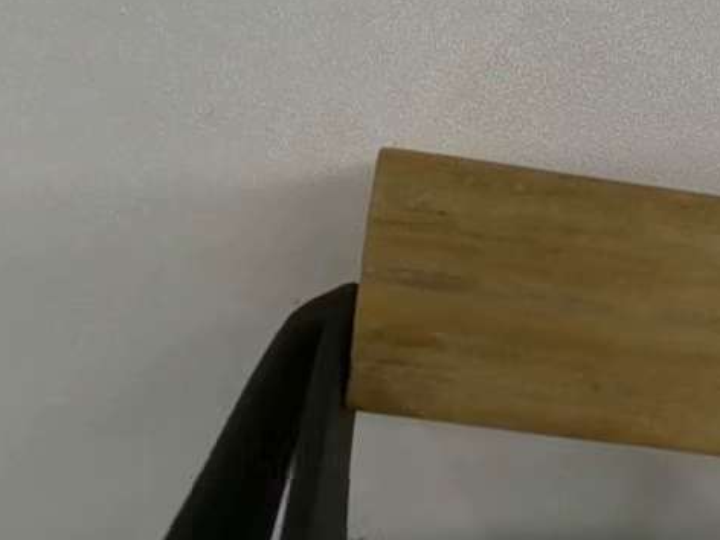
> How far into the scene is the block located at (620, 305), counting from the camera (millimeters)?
Approximately 109mm
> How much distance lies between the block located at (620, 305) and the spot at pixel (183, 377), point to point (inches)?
Approximately 2.6in
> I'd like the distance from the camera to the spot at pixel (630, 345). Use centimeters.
Approximately 11.0cm
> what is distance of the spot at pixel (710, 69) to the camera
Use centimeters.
Approximately 13.2cm
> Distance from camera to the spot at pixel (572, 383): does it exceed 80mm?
Yep
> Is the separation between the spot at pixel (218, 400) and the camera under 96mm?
Nope
